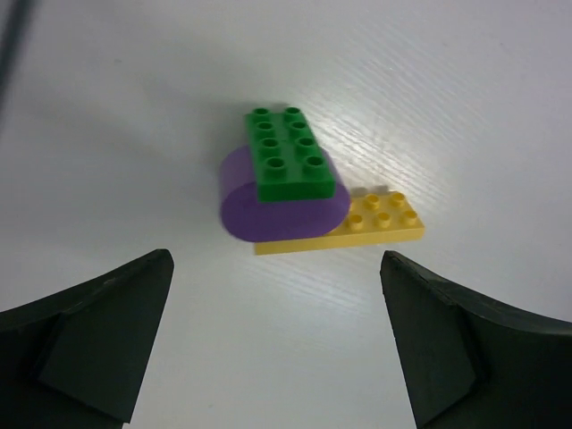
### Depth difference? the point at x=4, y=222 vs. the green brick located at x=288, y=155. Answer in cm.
Depth difference is 3.7 cm.

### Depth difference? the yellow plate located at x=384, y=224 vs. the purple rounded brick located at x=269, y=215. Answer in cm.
Depth difference is 3.2 cm.

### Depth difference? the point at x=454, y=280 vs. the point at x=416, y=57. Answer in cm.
Depth difference is 6.4 cm.

